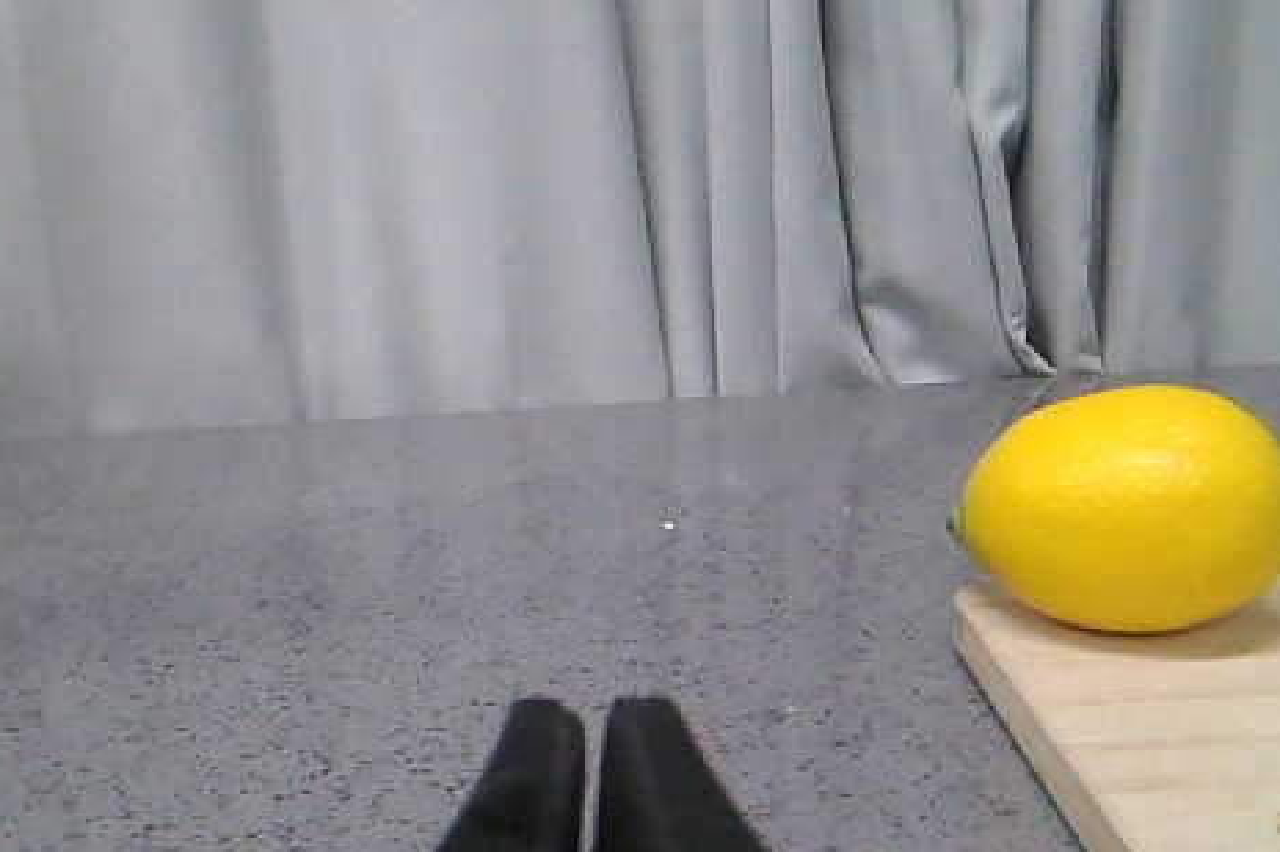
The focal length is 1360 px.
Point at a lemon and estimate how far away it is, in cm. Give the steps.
Position in the image: (1140, 505)
Edges: (1037, 609), (1240, 406)
Span in pixels = sqrt((1240 - 1037)^2 + (609 - 406)^2) = 287 px
Actual span ≈ 7.3 cm
Distance from the camera = focal length * actual span / span in pixels = 1360 * 7.3 / 287 = 34.6 cm
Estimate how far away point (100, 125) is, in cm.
67.4
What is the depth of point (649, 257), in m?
0.723
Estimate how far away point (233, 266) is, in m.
0.708
